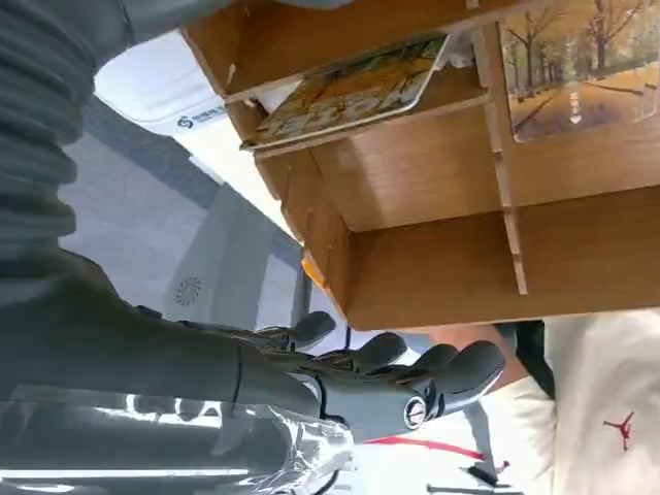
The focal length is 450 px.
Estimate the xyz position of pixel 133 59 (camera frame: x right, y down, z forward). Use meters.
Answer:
(-0.098, -0.095, 0.233)

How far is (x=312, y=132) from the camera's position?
0.399 feet

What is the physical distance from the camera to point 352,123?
0.378 ft

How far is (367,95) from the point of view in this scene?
12.5 centimetres

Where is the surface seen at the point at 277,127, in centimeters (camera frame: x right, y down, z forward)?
(-1.5, -3.6, 13.6)

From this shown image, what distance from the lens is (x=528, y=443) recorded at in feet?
2.301

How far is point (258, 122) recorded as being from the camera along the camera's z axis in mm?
195

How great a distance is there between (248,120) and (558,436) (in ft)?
2.549

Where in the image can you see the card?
(583, 67)

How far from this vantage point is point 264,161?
0.199 metres

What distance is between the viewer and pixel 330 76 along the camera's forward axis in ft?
0.504

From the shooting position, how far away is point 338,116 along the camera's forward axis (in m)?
0.123
